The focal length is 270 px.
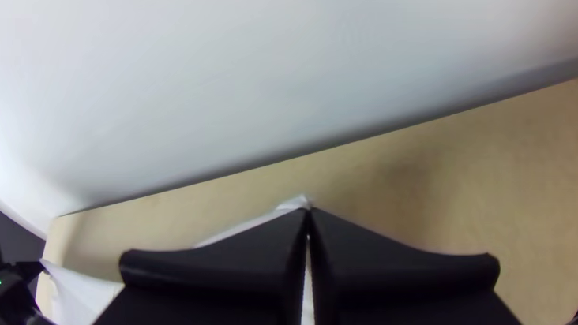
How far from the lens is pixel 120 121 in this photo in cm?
26.5

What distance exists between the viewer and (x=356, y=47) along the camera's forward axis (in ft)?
0.639

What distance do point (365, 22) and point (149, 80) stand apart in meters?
0.194

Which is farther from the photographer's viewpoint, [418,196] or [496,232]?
[418,196]

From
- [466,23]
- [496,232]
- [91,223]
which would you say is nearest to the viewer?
[496,232]

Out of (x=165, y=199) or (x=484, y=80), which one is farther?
(x=165, y=199)

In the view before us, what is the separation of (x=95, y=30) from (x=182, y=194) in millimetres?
205

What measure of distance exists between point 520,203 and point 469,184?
0.141 feet

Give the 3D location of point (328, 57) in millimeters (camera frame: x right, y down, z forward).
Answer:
(31, -83, 204)

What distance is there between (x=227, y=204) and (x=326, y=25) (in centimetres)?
18.6

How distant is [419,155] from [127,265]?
0.202 metres

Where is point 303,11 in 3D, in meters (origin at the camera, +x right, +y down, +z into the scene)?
(0.009, -0.107, 0.171)

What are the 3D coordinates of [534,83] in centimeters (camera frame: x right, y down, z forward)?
(27.2, -8.4, 19.9)

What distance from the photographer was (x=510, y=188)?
0.141 metres

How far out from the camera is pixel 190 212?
0.280 m

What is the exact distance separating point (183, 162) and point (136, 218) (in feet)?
0.365

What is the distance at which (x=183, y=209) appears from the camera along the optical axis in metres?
0.289

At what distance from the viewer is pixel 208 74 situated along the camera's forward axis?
218 millimetres

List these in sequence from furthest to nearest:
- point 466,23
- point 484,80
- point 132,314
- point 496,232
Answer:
point 484,80 → point 466,23 → point 496,232 → point 132,314

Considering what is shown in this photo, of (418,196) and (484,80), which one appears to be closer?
(418,196)

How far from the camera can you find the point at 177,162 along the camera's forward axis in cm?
32.7

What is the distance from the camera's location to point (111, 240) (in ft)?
1.092

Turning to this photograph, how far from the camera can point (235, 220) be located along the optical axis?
244 millimetres
